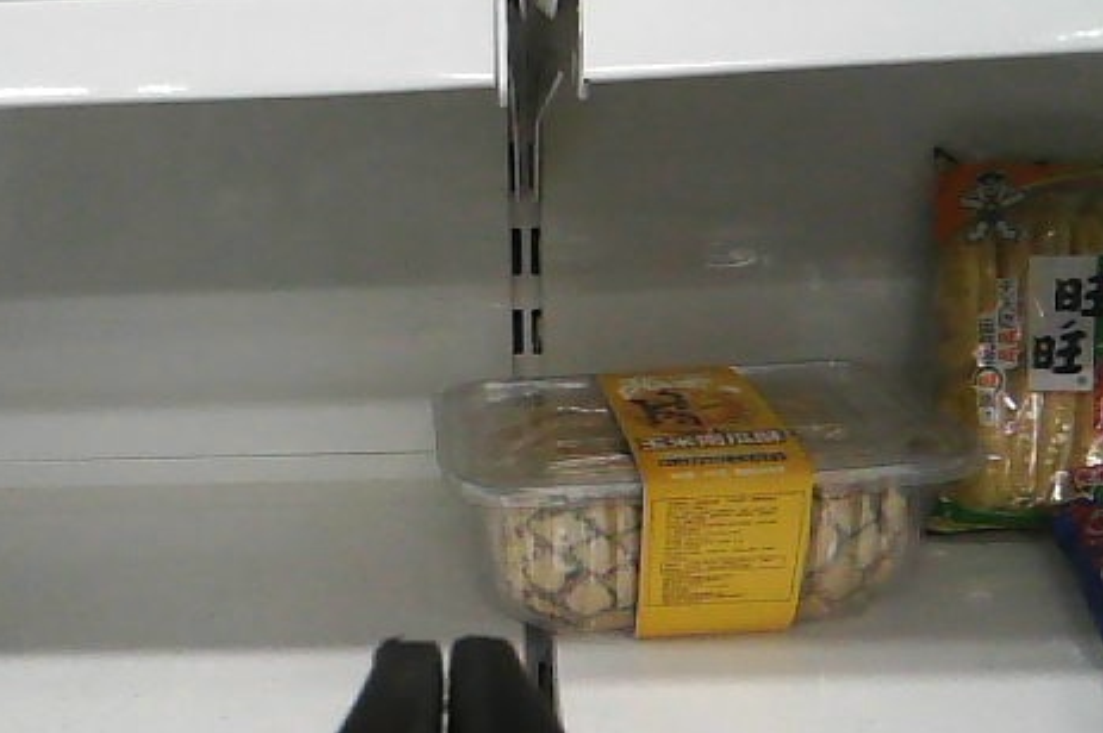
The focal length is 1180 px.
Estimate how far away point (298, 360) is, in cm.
71.9
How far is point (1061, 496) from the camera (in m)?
0.622
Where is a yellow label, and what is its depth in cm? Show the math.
Pixel: (725, 474)
Opposite edges: (643, 505), (810, 493)
Size in pixels = sqrt((810 - 643)^2 + (505 - 493)^2) = 167 px
Real size ≈ 7.2 cm
Distance = focal length * real size / size in pixels = 1180 * 7.2 / 167 = 50.9 cm
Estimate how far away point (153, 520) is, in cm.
69.9
